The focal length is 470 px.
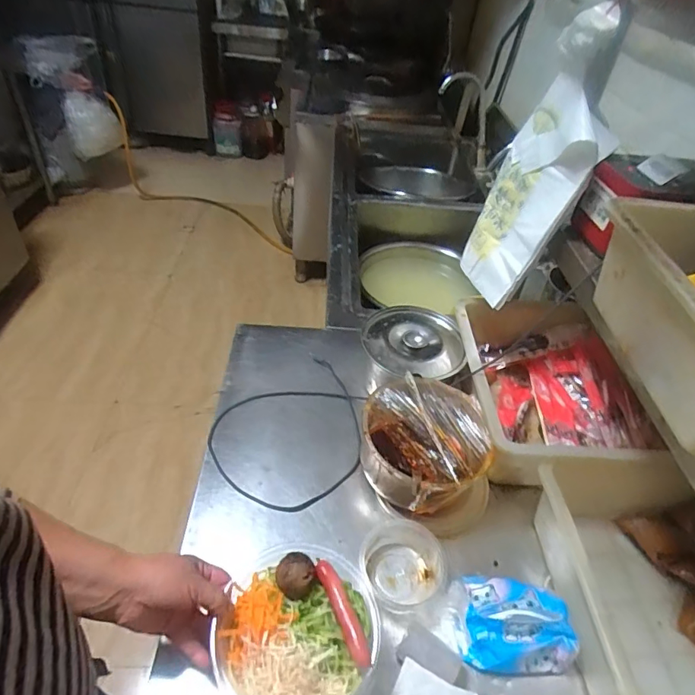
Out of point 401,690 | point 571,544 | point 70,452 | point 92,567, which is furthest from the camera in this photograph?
point 70,452

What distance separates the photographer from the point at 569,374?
32.64 inches

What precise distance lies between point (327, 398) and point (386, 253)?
77.4 cm

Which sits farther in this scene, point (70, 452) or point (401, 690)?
point (70, 452)

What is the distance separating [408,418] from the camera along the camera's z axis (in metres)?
0.65

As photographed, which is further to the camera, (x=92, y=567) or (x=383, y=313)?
(x=383, y=313)

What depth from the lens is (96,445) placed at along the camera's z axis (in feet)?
5.41

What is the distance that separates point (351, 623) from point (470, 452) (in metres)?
0.26

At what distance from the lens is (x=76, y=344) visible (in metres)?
2.07

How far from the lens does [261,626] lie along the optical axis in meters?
0.48

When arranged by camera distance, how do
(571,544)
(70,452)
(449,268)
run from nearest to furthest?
(571,544) → (449,268) → (70,452)

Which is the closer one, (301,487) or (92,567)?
(92,567)

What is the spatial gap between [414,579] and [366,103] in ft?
6.12

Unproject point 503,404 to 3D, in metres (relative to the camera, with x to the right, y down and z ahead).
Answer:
(0.266, 0.096, 0.804)

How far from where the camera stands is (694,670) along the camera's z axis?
0.54 metres

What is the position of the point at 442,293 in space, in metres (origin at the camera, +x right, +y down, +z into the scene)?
(0.282, -0.162, 1.402)

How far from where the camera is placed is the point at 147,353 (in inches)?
82.97

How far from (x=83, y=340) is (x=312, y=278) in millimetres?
1145

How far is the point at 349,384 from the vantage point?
32.86 inches

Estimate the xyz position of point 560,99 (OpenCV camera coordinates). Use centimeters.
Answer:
(28.9, -33.8, 63.7)

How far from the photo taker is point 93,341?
2117 mm

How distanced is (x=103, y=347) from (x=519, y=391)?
188.0 cm

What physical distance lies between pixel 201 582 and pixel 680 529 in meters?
0.62
